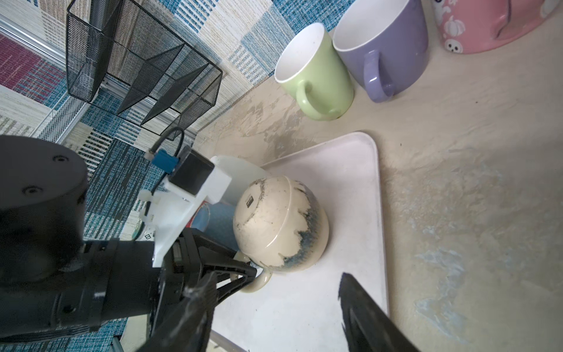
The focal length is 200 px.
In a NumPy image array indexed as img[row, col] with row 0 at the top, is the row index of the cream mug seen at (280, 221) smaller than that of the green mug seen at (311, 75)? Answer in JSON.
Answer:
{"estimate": "no"}
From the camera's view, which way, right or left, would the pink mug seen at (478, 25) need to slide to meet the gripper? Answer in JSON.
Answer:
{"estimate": "left"}
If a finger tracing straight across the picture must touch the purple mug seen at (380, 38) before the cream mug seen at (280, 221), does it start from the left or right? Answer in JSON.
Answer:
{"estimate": "right"}
